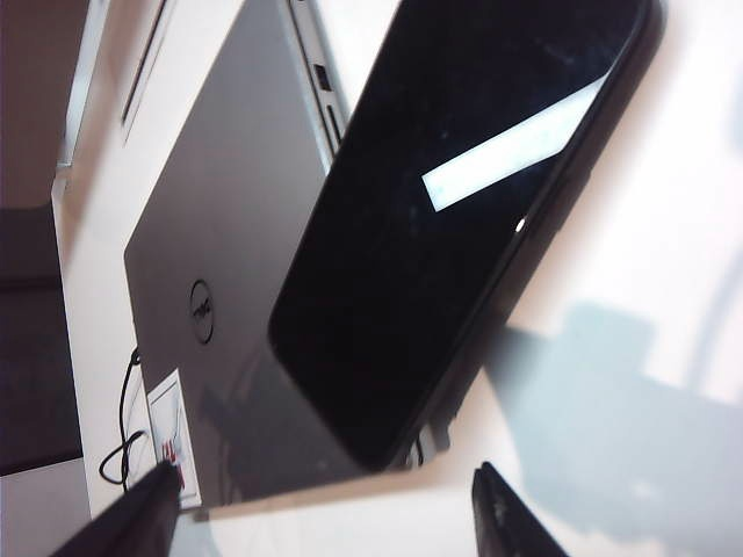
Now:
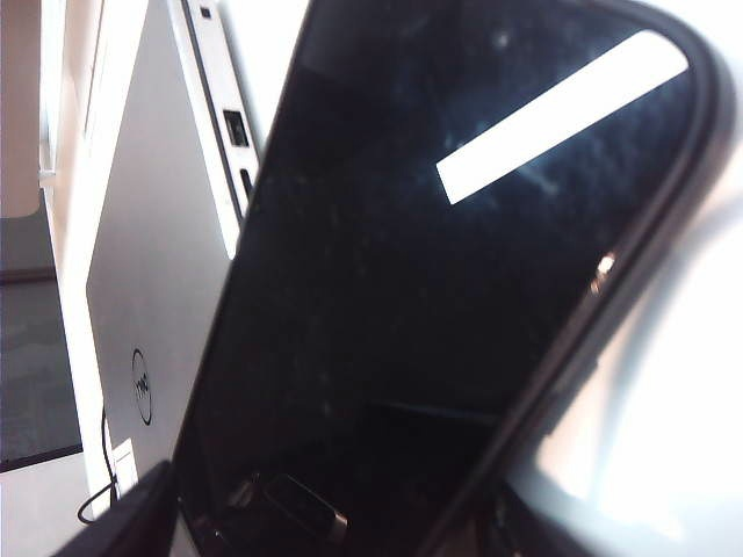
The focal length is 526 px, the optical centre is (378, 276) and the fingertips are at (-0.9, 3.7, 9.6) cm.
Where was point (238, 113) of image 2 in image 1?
[323, 68]
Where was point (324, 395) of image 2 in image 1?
[412, 223]
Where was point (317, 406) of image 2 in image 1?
[406, 231]
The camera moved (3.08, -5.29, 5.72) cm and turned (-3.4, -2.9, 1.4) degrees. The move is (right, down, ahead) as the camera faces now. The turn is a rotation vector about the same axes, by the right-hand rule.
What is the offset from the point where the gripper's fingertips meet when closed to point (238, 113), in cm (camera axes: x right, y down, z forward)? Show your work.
Same point in image 1: (323, 68)
Lens distortion: small
Corrected for the turn = (323, 68) rotated by (3.4, 2.9, -1.4) degrees = (343, 33)
Parallax in x = 343 − 238 = 105 px
Pixels from centre = 343 − 378 = -35 px
Depth = (focal length × move right − pixels from centre × move ahead) ÷ parallax = (526 × 3.08 − (-35) × 5.72) ÷ 105 = (1620.08 − (-200.2)) ÷ 105 = 1820.28 ÷ 105 = 17.3 cm
Right of the camera = (x − centre x) × depth ÷ focal length = (238 − 378) × 17.3 ÷ 526 = -4.6 cm
Down from the camera = (y − centre y) × depth ÷ focal length = (113 − 276) × 17.3 ÷ 526 = -5.4 cm
From the fingertips = (right, down, depth) − fingertips = (-4.6, -5.4, 17.3) − (-0.9, 3.7, 9.6) = (-3.7, -9.1, 7.7) cm
Is that point where the fingertips would close? no
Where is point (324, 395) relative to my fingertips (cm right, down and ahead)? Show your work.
Same point in image 1: (412, 223)
Lens distortion: small
Corrected for the turn = (412, 223) rotated by (3.4, 2.9, -1.4) degrees = (438, 190)
Parallax in y = 190 − 395 = -205 px
Pixels from centre = 190 − 276 = -86 px
Depth = (focal length × move down − pixels from centre × move ahead) ÷ parallax = (526 × (-5.29) − (-86) × 5.72) ÷ (-205) = (-2782.54 − (-491.92)) ÷ (-205) = -2290.62 ÷ (-205) = 11.2 cm
Right of the camera = (x − centre x) × depth ÷ focal length = (324 − 378) × 11.2 ÷ 526 = -1.1 cm
Down from the camera = (y − centre y) × depth ÷ focal length = (395 − 276) × 11.2 ÷ 526 = 2.5 cm
From the fingertips = (right, down, depth) − fingertips = (-1.1, 2.5, 11.2) − (-0.9, 3.7, 9.6) = (-0.2, -1.2, 1.6) cm
Is that point where the fingertips would close? no
